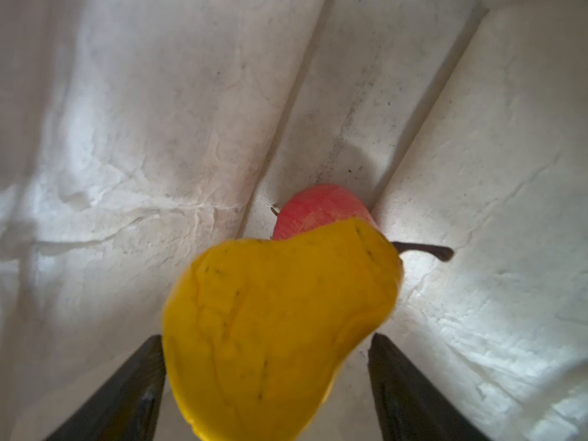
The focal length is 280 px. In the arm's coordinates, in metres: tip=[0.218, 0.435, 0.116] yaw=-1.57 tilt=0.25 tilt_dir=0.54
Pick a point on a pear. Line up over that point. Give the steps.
Pear: at (274, 331)
Spot straight below the gripper: (264, 350)
Offset right in the image ≈ 0.005 m
Offset up in the image ≈ 0.015 m
Image right, in the arm's axes = (cos(yaw), sin(yaw)) = (cos(-1.57), sin(-1.57)) = (0.001, -1.000)
Image up, in the arm's axes = (-sin(yaw), cos(yaw)) = (1.000, 0.001)
Move = offset right · image right + offset up · image up = 0.005 · (0.001, -1.000) + 0.015 · (1.000, 0.001) = (0.015, -0.005) m
New position = tip + move = (0.218, 0.435) + (0.015, -0.005) = (0.233, 0.430) m
Length of the move = √(0.015² + (-0.005)²) = 0.016 m
Lined up before the move (within 0.02 m)? 0.016 < 0.02, so yes
